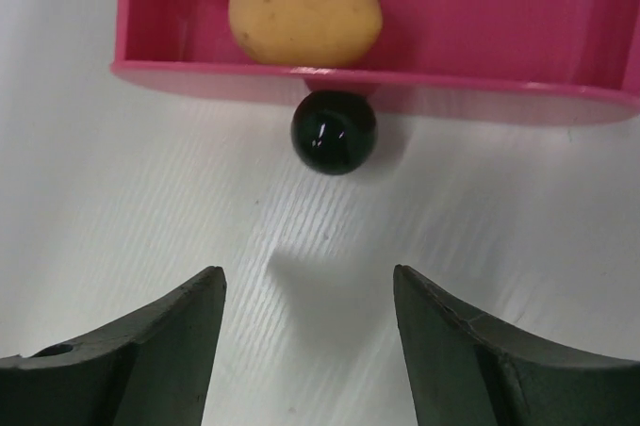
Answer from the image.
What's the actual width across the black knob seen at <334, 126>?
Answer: 2.8cm
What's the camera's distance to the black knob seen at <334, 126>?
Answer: 13.2cm
